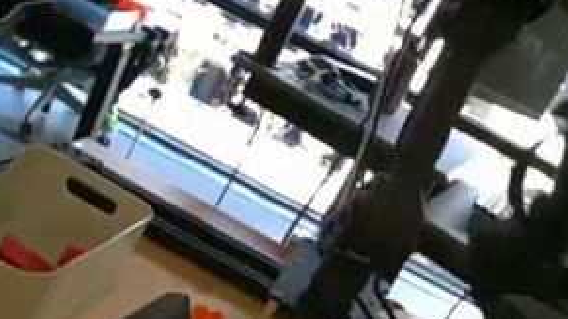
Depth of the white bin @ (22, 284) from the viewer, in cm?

42 cm

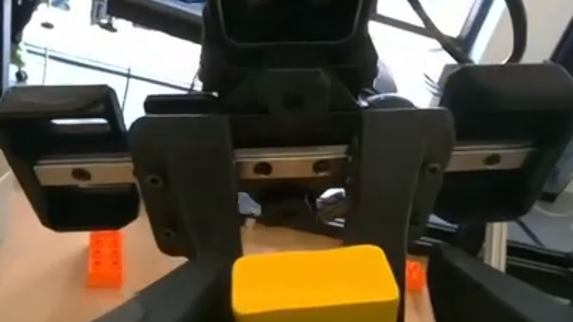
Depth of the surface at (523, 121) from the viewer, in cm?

16 cm

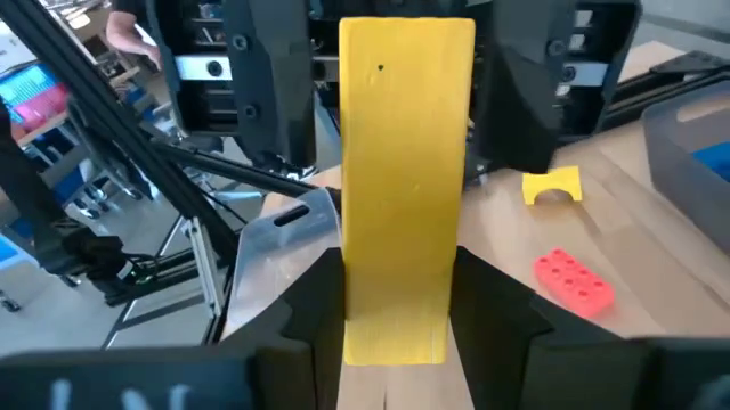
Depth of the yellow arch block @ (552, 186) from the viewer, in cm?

43 cm

